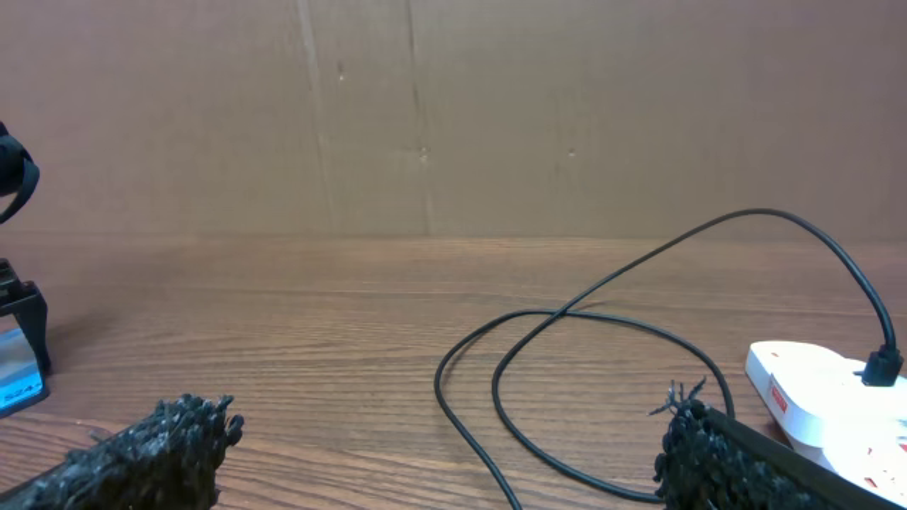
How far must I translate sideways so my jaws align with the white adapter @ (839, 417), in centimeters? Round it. 22 centimeters to the right.
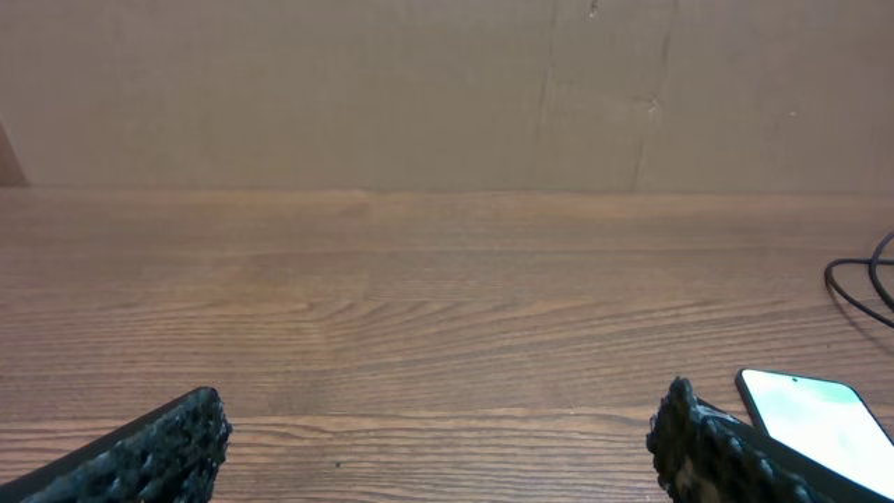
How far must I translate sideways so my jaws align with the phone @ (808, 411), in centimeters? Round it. 24 centimeters to the right.
